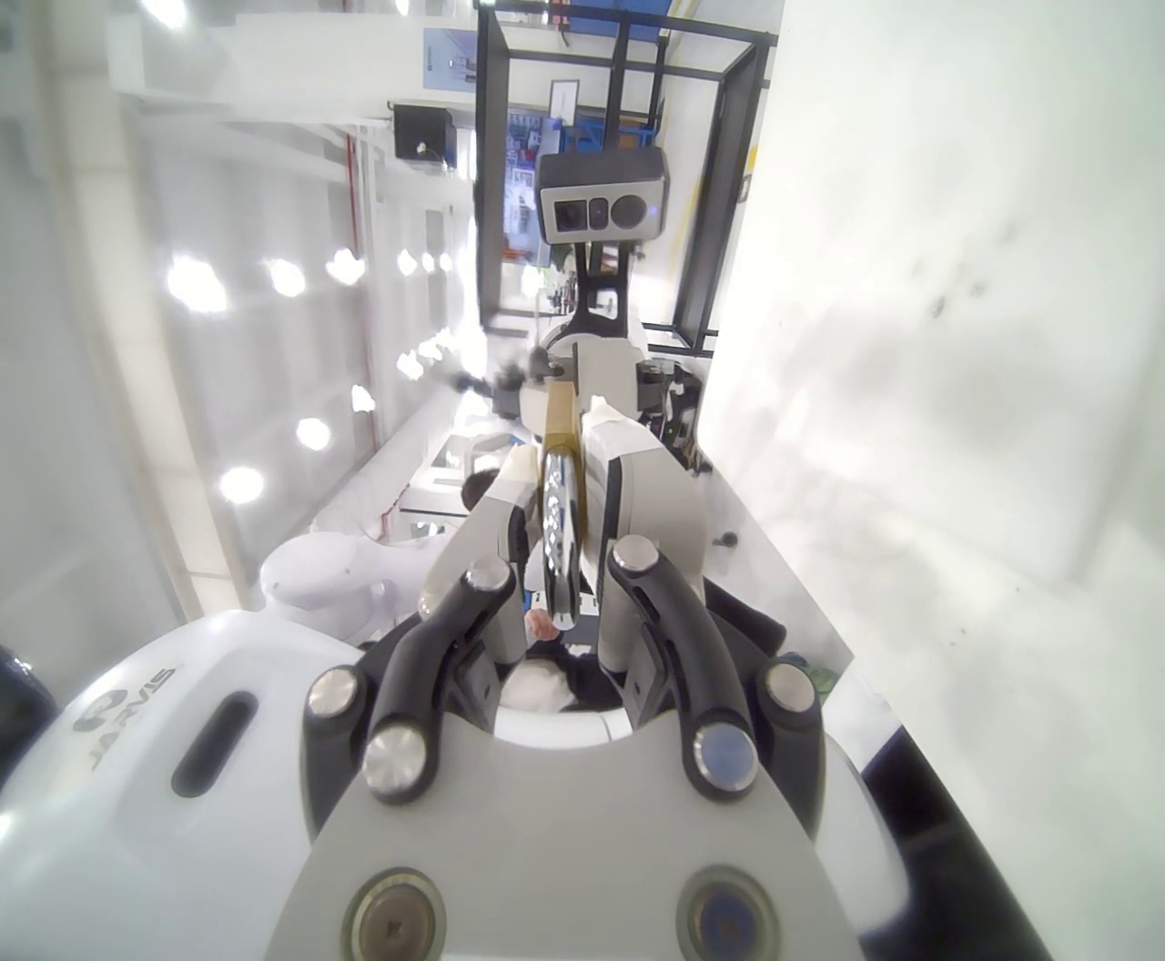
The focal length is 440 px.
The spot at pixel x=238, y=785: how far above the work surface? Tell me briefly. It's 37.9 cm up.
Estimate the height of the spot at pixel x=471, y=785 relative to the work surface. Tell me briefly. Its height is 21.0 cm.
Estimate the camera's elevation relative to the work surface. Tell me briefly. It's 20.1 cm up.
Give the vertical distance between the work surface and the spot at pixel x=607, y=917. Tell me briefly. Its height is 19.2 cm.
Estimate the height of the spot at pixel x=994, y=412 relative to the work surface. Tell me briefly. It's 0.0 cm up.
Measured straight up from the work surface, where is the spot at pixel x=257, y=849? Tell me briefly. Its height is 35.6 cm.
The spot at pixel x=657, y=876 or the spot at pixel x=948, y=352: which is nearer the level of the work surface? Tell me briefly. It's the spot at pixel x=948, y=352.
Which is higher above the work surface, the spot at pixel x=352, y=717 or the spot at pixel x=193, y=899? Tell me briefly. It's the spot at pixel x=193, y=899.
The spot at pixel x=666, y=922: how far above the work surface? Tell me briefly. It's 18.6 cm up.
